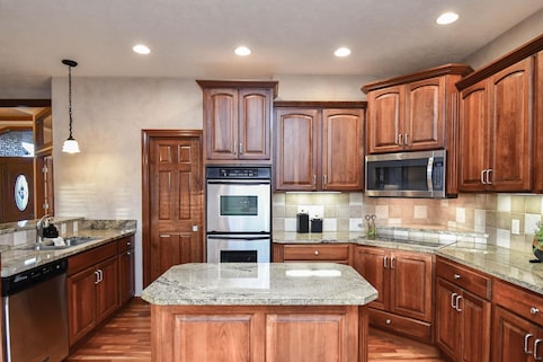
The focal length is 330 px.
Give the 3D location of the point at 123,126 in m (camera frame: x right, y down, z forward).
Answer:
(-1.86, -0.67, 4.20)

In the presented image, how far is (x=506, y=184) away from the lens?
2341 millimetres

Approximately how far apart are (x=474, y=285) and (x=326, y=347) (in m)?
1.35

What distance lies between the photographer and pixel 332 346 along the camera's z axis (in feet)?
4.88

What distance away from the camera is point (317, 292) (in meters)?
1.52

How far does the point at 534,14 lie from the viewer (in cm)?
258

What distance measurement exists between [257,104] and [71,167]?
2552 mm

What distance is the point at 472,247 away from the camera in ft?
9.29

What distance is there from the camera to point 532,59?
85.0 inches

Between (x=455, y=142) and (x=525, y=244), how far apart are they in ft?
3.26

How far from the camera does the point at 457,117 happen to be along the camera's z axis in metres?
2.94

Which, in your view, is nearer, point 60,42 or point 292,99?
point 60,42

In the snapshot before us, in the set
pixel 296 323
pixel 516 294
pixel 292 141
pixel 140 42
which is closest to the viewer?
pixel 296 323

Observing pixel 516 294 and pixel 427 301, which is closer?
pixel 516 294

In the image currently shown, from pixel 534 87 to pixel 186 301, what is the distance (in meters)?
2.48

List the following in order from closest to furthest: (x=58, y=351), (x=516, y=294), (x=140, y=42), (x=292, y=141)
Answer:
(x=516, y=294)
(x=58, y=351)
(x=140, y=42)
(x=292, y=141)

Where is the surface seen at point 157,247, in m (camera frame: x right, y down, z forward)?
(-1.46, 0.86, 4.18)

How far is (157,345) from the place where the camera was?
150 centimetres

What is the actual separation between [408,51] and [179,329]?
127 inches

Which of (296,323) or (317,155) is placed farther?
(317,155)

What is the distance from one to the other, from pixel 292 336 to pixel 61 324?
2.10 metres

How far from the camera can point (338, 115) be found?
145 inches

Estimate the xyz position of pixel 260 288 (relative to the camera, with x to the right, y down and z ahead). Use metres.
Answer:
(-0.05, 0.52, 1.58)
